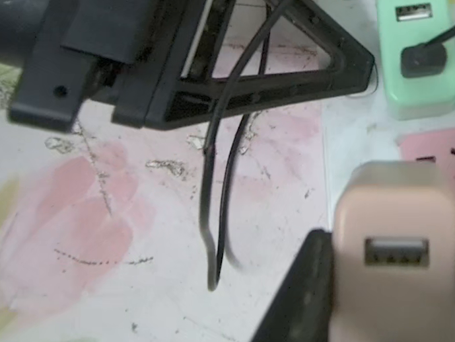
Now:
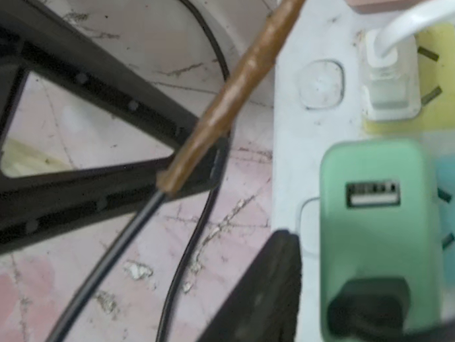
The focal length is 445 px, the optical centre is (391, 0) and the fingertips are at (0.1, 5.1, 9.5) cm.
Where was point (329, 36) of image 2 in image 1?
out of view
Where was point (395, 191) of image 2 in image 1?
[427, 10]
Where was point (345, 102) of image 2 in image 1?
out of view
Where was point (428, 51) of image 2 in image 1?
out of view
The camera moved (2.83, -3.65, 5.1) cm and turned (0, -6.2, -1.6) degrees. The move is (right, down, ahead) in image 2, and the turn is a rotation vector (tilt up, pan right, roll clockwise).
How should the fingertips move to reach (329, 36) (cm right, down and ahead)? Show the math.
Match in image 1: out of view, so can't triangulate
Estimated depth ~ 16.2 cm
Right of the camera = (x - centre x) * depth / focal length = (329 - 391) * 16.2 / 445 = -2.3 cm
Down from the camera = (y - centre y) * depth / focal length = (36 - 0) * 16.2 / 445 = 1.3 cm
Offset = (right, down, depth) - fingertips = (-2.3, 1.3, 16.2) - (0.1, 5.1, 9.5) = (-2.4, -3.8, 6.7) cm
Would closing now pinch that exact spot? no
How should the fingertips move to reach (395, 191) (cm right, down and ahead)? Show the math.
Match in image 1: (427, 10)
Lens distortion: small
Without the rotation = (427, 10) rotated by (0, 6.2, 1.6) degrees = (476, 12)
Parallax in y = 12 - 191 = -179 px
Pixels from centre = 12 - 0 = 12 px
Depth = (focal length * move down - pixels from centre * move ahead) / parallax = (445 * (-3.65) - 12 * 5.1) / (-179) = (-1624.25 - 61.2) / (-179) = -1685.45 / (-179) = 9.4 cm
Right of the camera ~ 0.1 cm
Down from the camera ~ 3.7 cm
Offset = (right, down, depth) - fingertips = (0.1, 3.7, 9.4) - (0.1, 5.1, 9.5) = (0.0, -1.4, -0.1) cm
Would closing now pinch that exact spot? maybe
